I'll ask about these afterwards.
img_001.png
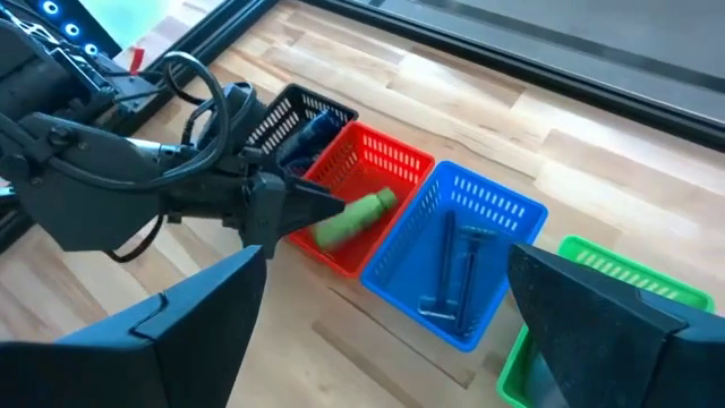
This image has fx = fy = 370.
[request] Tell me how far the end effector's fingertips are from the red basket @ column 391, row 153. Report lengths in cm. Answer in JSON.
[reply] {"value_cm": 32}
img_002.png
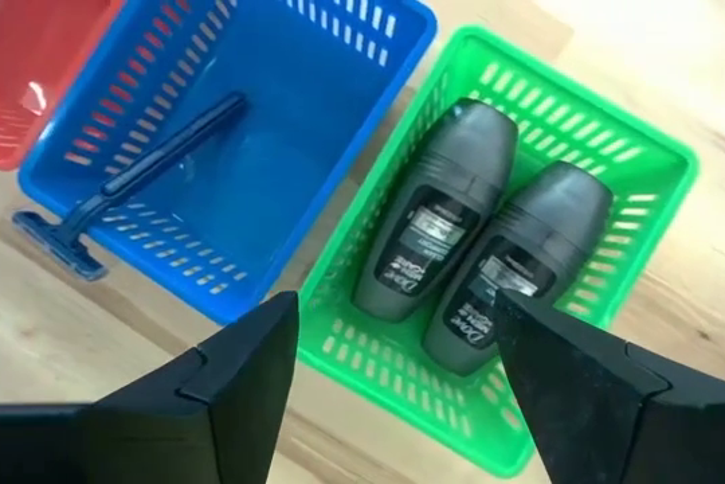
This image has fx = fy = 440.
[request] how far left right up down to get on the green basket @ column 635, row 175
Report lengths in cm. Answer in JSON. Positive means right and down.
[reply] {"right_cm": 11, "down_cm": -2}
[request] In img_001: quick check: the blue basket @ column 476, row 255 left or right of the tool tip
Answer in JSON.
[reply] {"value": "right"}
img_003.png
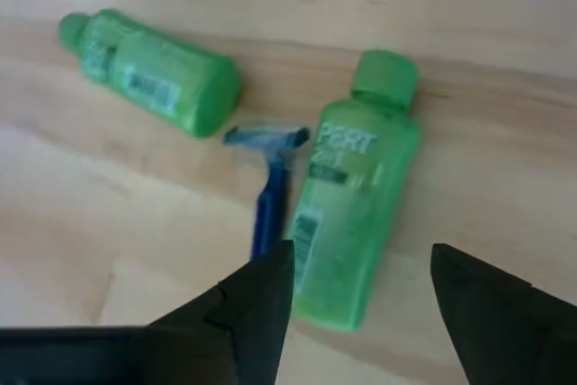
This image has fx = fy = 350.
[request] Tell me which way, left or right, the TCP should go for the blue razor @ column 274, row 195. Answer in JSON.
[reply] {"value": "left"}
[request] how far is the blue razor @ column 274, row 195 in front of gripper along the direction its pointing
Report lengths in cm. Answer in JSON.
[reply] {"value_cm": 5}
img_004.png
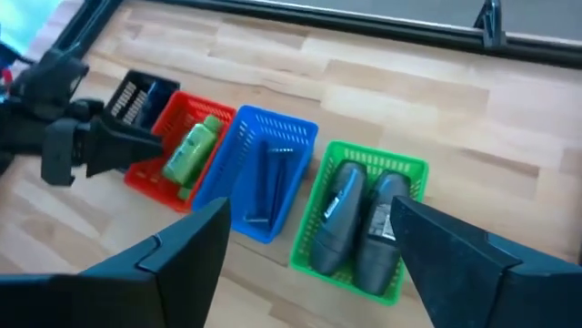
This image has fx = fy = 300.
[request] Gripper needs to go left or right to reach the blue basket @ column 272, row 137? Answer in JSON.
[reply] {"value": "left"}
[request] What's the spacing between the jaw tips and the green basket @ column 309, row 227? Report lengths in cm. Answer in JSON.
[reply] {"value_cm": 23}
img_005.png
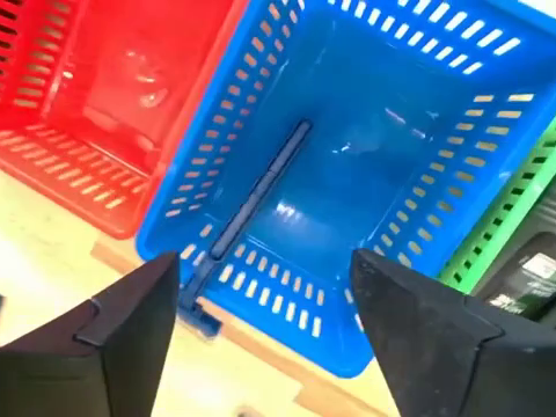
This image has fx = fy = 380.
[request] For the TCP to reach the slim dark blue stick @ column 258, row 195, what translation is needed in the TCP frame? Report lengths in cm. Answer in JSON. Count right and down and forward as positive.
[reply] {"right_cm": 0, "down_cm": 0, "forward_cm": 7}
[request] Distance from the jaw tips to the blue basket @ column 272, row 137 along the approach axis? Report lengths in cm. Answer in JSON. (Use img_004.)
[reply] {"value_cm": 32}
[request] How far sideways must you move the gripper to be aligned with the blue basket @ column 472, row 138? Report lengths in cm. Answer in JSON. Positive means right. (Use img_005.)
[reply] {"right_cm": 9}
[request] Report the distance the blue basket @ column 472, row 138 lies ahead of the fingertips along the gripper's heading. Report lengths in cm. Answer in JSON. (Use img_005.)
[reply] {"value_cm": 7}
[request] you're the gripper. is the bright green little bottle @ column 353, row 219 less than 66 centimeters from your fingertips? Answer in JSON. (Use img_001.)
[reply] {"value": true}
